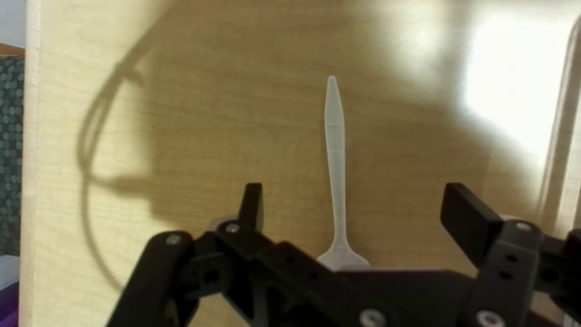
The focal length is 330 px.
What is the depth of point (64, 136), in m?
0.230
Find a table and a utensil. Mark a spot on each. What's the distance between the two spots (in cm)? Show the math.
Table: pixel (204, 114), depth ≈ 20.7 cm
Utensil: pixel (336, 150), depth ≈ 19.2 cm
Offset across the image ≈ 8.3 cm
Depth offset = 20.7 − 19.2 = 1.5 cm
Straight-line distance = √(offset across the image² + depth offset²) = √(8.3² + 1.5²) = 8.4 cm
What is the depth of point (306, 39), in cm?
19.1
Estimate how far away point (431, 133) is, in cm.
18.1
